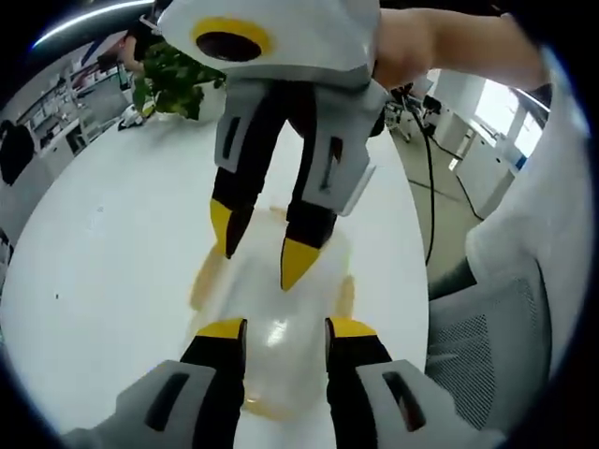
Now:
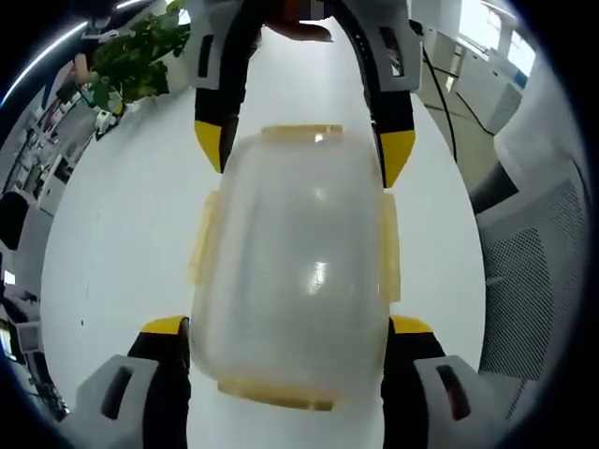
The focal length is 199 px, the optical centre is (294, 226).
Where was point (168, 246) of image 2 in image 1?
[166, 261]
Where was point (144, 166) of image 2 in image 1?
[160, 179]
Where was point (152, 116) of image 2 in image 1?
[177, 132]
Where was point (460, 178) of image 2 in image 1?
[423, 265]
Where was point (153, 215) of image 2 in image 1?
[159, 230]
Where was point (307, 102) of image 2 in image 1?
hidden
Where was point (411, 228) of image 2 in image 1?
[367, 301]
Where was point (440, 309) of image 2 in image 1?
hidden
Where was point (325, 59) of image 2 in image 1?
hidden
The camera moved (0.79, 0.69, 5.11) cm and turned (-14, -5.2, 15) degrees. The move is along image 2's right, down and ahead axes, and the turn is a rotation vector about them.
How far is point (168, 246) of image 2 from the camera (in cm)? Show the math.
In image 1: (166, 261)
Lens distortion: too large to triangulate
Depth by eye ≈ 19.7 cm
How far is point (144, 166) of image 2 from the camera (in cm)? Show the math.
In image 1: (160, 179)
Lens distortion: too large to triangulate
Depth by eye ≈ 26.6 cm
